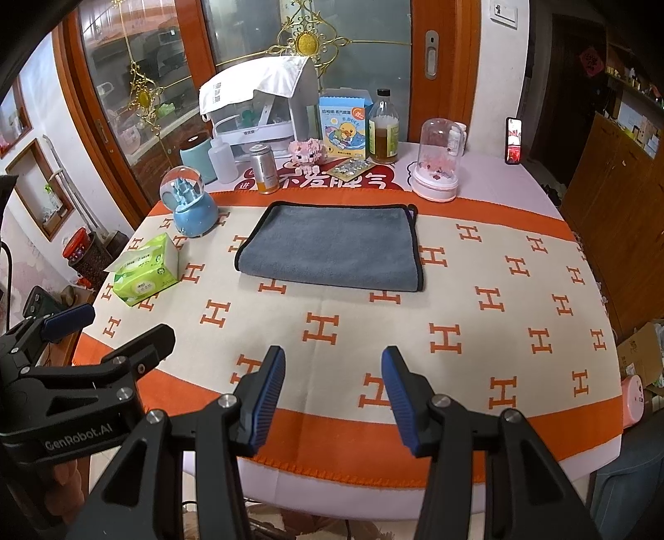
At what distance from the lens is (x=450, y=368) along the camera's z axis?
29.6 cm

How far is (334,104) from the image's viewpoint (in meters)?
0.506

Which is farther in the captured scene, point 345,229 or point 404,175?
point 404,175

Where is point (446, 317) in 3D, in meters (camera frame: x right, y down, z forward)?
(0.163, 0.045, 0.339)

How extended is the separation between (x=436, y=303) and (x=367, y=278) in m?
0.109

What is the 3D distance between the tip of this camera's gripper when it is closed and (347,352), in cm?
20.1

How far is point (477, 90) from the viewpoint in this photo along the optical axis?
482 mm

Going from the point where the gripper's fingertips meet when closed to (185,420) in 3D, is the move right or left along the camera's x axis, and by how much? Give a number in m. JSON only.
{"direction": "left", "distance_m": 0.051}

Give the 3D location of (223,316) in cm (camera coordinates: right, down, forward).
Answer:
(-17.0, 4.8, 36.8)

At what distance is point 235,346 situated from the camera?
1.108 feet

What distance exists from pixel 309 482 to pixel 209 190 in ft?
2.239

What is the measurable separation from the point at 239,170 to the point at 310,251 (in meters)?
0.425

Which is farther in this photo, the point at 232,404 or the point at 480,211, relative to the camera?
the point at 480,211

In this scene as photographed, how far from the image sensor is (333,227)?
445 mm

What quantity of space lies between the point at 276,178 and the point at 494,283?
0.490m

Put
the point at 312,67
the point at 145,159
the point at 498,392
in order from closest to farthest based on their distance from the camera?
the point at 498,392
the point at 312,67
the point at 145,159

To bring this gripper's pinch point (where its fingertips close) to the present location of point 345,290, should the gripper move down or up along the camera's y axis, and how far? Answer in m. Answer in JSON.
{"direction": "up", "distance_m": 0.029}

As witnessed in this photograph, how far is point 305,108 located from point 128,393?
75.5 cm

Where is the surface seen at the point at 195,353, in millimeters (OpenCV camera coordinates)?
(-207, 102, 333)

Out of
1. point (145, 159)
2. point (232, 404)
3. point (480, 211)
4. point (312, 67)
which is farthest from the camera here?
point (145, 159)

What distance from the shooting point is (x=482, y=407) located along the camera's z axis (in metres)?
0.258

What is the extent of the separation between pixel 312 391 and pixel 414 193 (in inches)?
17.43

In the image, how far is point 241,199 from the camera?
0.545 meters

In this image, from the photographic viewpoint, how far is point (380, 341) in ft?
1.075

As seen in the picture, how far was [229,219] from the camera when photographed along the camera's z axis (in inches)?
19.87

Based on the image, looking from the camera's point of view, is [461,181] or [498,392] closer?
[498,392]

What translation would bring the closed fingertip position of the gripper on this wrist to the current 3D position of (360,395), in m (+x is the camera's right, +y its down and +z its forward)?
(0.032, 0.097, 0.160)
